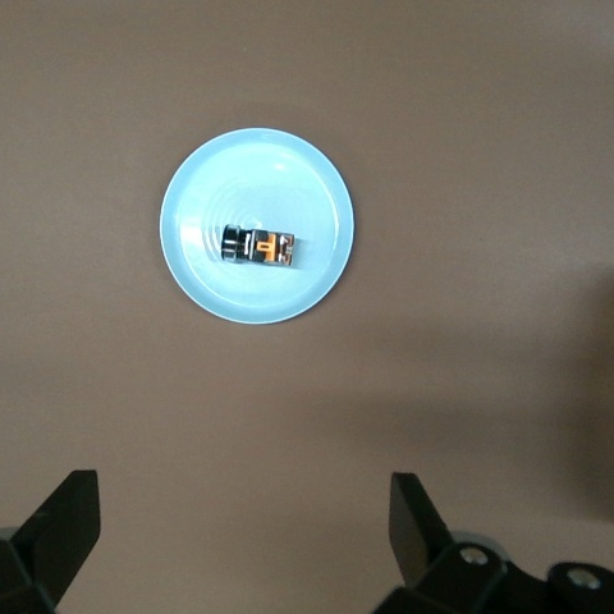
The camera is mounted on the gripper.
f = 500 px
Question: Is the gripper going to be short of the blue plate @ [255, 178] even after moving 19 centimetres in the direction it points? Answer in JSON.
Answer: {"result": true}

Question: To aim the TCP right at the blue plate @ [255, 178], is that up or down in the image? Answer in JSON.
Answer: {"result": "up"}

